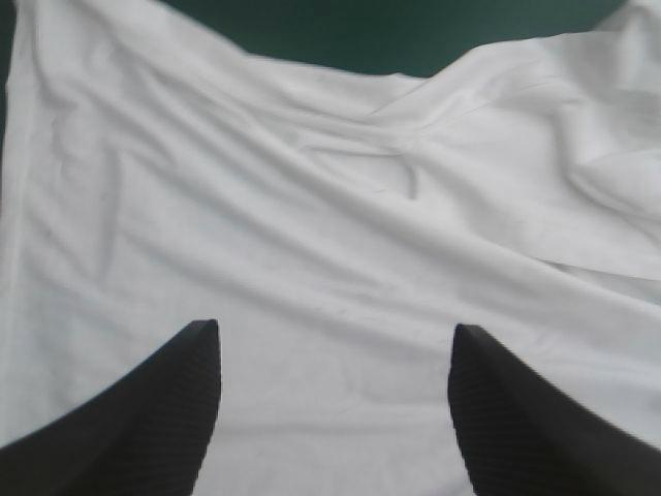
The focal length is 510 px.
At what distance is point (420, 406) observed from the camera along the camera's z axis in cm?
33.0

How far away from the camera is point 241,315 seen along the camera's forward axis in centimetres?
36.5

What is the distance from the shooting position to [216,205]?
39.2 centimetres

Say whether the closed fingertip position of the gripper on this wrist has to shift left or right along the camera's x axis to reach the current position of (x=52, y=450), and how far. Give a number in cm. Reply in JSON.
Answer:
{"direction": "left", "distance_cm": 3.8}

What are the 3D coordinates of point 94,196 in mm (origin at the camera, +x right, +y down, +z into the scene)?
(-186, -22, 406)

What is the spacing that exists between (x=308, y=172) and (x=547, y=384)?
0.309 meters

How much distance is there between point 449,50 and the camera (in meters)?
0.408

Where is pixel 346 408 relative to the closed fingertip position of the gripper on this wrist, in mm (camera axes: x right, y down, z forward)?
(10, 90, 216)

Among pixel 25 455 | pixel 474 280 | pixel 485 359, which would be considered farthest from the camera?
pixel 474 280

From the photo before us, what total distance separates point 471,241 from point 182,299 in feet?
0.696

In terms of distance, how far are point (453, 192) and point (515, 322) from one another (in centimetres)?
10.0

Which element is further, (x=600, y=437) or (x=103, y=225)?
(x=103, y=225)

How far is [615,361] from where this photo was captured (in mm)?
329

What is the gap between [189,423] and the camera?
100 millimetres

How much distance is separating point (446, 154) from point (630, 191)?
0.127 metres

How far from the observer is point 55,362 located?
37.4 centimetres

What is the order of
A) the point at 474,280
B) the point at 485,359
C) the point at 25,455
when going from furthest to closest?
1. the point at 474,280
2. the point at 485,359
3. the point at 25,455

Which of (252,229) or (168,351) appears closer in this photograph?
(168,351)

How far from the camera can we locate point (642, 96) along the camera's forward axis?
37.2cm

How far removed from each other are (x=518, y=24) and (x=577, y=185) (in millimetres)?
139

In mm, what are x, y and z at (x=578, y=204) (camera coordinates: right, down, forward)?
(175, -14, 360)

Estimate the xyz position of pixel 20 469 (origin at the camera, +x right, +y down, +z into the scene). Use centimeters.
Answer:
(-3.8, 3.0, 6.3)

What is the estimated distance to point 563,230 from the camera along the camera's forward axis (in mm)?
355

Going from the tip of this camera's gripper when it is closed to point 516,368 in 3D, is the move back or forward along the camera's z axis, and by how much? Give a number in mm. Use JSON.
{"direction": "back", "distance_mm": 26}

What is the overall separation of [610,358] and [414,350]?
0.124 meters

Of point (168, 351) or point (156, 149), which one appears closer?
point (168, 351)

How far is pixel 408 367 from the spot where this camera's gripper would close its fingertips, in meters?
0.232
